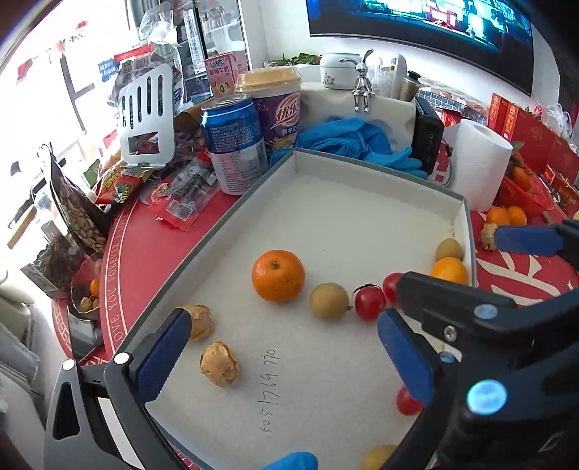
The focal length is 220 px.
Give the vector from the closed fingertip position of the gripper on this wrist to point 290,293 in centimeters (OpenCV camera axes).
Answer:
(0.4, -0.3, 1.8)

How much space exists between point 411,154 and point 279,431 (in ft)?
1.06

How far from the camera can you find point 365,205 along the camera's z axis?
21.9cm

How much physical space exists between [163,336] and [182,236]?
6.68 inches

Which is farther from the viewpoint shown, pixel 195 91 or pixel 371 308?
pixel 195 91

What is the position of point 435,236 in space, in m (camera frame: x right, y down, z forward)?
(0.151, -0.011, 0.185)

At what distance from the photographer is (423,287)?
0.221 ft

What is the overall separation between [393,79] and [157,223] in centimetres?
34.2

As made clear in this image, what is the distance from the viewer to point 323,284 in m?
0.14

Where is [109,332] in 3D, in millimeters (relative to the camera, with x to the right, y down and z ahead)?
(-172, 84, 158)

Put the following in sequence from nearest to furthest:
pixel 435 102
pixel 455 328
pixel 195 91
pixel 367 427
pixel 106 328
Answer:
pixel 455 328, pixel 367 427, pixel 106 328, pixel 435 102, pixel 195 91

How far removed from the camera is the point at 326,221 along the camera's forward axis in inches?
8.30

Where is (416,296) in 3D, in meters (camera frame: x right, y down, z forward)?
(0.049, 0.018, 0.071)

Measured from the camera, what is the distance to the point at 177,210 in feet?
0.77

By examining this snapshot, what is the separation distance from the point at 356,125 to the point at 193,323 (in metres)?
0.26

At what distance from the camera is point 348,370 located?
0.412ft

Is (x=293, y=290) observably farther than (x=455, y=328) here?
Yes

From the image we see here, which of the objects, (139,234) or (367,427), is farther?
(139,234)

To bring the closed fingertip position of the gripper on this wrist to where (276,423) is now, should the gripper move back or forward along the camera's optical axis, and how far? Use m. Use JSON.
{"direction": "back", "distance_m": 0.023}

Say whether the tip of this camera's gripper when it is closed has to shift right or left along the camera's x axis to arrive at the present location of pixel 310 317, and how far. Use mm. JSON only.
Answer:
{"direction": "right", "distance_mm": 19}

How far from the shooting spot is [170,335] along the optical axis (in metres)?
0.08

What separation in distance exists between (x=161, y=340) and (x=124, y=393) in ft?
0.10

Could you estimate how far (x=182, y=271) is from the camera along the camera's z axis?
0.512ft

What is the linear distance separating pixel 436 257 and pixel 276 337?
149mm

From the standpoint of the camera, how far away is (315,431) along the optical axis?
0.334 ft

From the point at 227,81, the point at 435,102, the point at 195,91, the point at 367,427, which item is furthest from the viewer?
the point at 195,91

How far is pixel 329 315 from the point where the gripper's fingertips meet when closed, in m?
0.03
